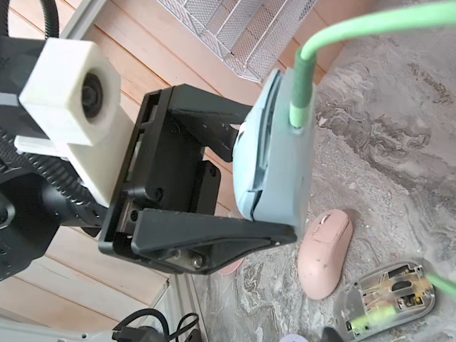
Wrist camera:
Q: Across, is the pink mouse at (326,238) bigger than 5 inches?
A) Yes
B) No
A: B
